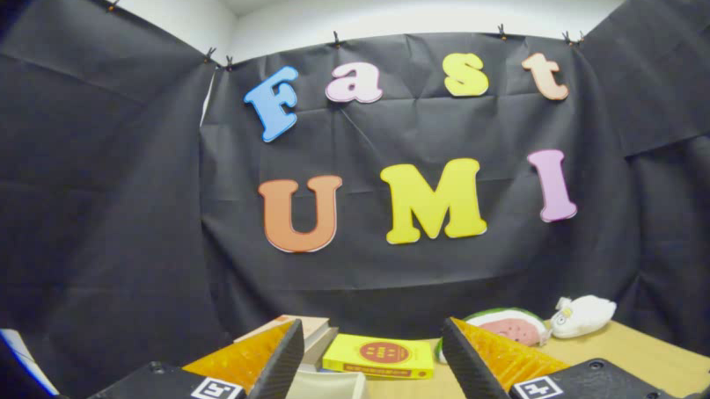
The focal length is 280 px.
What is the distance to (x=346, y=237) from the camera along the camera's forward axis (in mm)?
1015

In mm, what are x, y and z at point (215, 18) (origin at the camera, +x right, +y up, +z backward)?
(-975, 1363, -1310)

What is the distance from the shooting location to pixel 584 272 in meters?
0.80

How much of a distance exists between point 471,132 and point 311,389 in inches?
41.32

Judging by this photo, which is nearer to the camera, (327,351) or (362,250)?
(327,351)

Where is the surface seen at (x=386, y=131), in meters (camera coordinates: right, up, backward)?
(0.118, 0.300, -1.056)

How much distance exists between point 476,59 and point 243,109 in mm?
1126

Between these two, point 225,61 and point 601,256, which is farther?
point 225,61

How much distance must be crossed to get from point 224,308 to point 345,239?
612mm

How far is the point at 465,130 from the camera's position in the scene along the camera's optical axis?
99.6 cm

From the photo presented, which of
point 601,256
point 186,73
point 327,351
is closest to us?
point 327,351

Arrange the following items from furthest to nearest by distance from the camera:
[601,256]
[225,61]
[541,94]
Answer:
1. [225,61]
2. [541,94]
3. [601,256]

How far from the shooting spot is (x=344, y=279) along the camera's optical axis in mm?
979

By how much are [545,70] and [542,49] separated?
0.622 feet

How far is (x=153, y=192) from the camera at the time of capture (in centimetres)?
90.2

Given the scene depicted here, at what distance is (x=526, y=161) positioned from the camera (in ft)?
3.05

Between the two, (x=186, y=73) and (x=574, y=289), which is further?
(x=186, y=73)

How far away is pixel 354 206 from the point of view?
1036mm

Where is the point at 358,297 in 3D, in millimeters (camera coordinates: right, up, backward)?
(7, -399, -954)

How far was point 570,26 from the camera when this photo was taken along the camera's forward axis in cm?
94.7

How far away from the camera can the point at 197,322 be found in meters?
0.87

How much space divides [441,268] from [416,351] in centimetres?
39.1

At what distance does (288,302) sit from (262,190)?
0.52m
